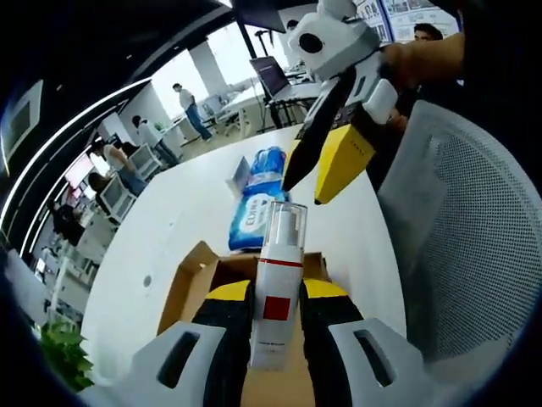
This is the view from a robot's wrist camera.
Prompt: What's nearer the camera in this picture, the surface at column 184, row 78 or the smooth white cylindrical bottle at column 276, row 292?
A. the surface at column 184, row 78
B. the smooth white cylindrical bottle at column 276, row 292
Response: B.

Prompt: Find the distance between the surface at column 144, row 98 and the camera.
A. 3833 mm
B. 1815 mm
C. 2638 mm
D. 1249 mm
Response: A.

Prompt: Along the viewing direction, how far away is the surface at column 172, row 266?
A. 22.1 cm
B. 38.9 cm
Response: B.

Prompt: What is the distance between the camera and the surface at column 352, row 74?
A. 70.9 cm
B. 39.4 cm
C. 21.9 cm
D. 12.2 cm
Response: D.

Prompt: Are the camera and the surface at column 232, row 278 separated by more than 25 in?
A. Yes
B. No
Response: B.

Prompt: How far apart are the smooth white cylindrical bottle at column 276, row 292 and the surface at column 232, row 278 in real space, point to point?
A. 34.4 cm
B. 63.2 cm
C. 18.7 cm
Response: C.

